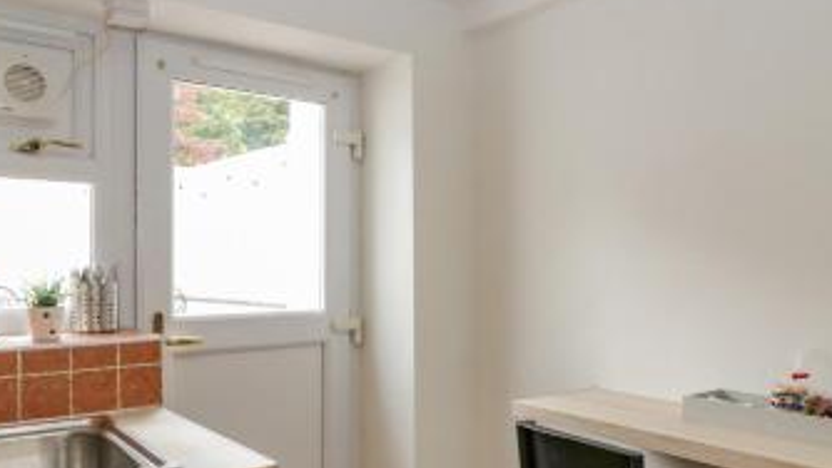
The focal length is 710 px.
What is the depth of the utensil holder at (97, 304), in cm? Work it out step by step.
Endpoints: (94, 283), (94, 334)
Actual size ≈ 14.2 cm
Size in pixels = 334 - 283 = 51 px
Depth = focal length * actual size / size in pixels = 710 * 14.2 / 51 = 197.7 cm
